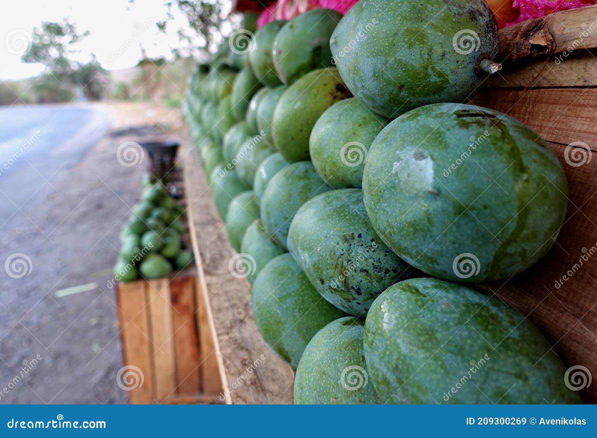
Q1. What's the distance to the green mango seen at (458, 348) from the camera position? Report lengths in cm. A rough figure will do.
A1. 25

